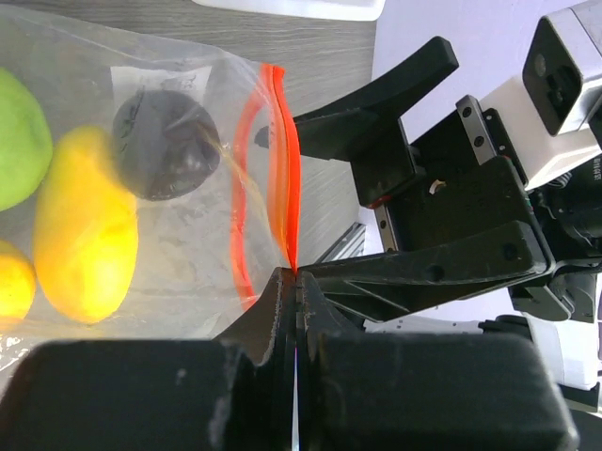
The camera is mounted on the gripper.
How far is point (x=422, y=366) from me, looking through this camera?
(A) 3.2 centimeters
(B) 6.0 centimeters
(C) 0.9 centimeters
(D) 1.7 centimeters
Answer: A
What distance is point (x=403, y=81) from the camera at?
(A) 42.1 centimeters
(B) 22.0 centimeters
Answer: B
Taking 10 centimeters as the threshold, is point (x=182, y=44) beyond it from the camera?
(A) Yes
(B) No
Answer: A
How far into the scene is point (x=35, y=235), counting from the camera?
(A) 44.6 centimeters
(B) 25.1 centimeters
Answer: B
